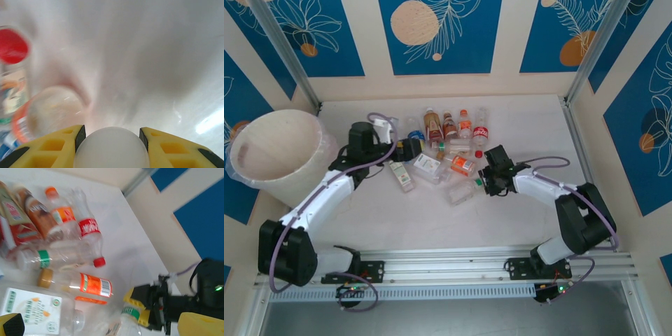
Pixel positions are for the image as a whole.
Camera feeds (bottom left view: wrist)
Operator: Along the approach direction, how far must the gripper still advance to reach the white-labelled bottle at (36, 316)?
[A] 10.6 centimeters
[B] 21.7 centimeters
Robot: [A] 10.6 centimeters
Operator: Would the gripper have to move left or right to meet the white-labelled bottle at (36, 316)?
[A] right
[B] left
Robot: [B] left
